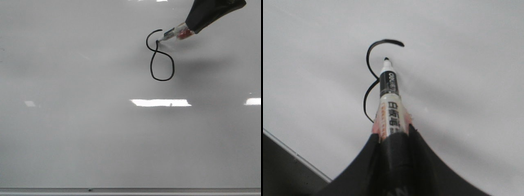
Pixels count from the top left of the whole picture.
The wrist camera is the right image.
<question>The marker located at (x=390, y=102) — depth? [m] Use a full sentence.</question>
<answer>The image puts the marker located at (x=390, y=102) at a depth of 0.134m.</answer>
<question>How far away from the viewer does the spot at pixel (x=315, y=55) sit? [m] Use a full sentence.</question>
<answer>Seen from the camera, the spot at pixel (x=315, y=55) lies at a depth of 0.250m.</answer>
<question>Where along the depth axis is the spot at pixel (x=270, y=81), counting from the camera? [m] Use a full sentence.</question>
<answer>The spot at pixel (x=270, y=81) lies at roughly 0.293m from the camera.</answer>
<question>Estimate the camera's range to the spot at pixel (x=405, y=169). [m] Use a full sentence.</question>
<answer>In this image, the depth of the spot at pixel (x=405, y=169) is roughly 0.076m.</answer>
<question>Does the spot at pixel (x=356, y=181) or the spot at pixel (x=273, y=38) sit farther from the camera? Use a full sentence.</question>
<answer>As for the spot at pixel (x=356, y=181) and the spot at pixel (x=273, y=38), the farther away is the spot at pixel (x=273, y=38).</answer>
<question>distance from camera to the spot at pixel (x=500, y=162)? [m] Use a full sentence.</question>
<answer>The spot at pixel (x=500, y=162) lies at roughly 0.198m from the camera.</answer>
